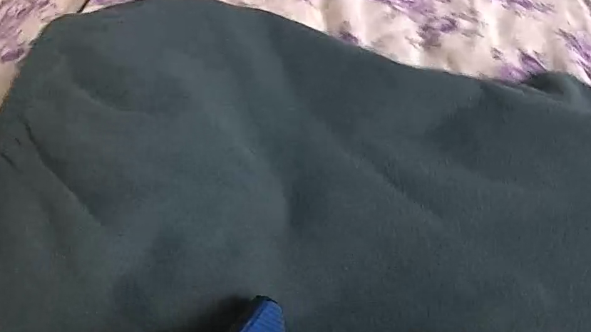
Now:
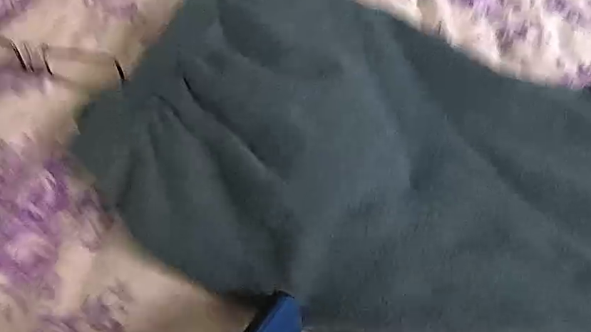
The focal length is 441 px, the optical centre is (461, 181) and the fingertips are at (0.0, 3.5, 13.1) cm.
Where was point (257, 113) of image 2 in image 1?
[95, 154]
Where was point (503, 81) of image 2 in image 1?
[411, 80]
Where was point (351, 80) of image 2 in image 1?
[204, 102]
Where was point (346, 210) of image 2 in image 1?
[204, 263]
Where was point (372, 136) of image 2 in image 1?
[235, 167]
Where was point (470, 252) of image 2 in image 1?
[365, 297]
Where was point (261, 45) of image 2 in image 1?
[103, 74]
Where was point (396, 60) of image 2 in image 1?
[270, 70]
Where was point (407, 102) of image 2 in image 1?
[281, 119]
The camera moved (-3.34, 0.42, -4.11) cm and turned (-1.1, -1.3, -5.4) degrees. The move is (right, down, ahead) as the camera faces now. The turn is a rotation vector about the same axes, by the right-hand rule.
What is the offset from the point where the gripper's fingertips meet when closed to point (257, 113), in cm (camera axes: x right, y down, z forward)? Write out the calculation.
Match in image 1: (95, 154)
Lens distortion: too large to triangulate
Depth ≈ 13.6 cm
Right of the camera ≈ -6.9 cm
Down from the camera ≈ -2.3 cm
From the fingertips = (right, down, depth) - fingertips = (-6.9, -2.3, 13.6) - (0.0, 3.5, 13.1) = (-6.9, -5.8, 0.5) cm
Between the fingers? no
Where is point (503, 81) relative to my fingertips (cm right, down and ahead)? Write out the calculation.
Match in image 1: (411, 80)
Lens distortion: small
With the camera's turn undone = (411, 80) rotated by (1.1, 1.3, 5.4) degrees = (431, 67)
Shift in x = 431 - 503 = -72 px
Pixels from centre = 431 - 461 = -30 px
Depth = (focal length · move right - pixels from centre · move ahead) / shift = (441 · (-3.34) - (-30) · (-4.11)) / (-72) = (-1472.94 - 123.3) / (-72) = -1596.24 / (-72) = 22.2 cm
Right of the camera = (x - centre x) · depth / focal length = (503 - 461) · 22.2 / 441 = 2.1 cm
Down from the camera = (y - centre y) · depth / focal length = (81 - 181) · 22.2 / 441 = -5.0 cm
From the fingertips = (right, down, depth) - fingertips = (2.1, -5.0, 22.2) - (0.0, 3.5, 13.1) = (2.1, -8.5, 9.1) cm
Between the fingers? no
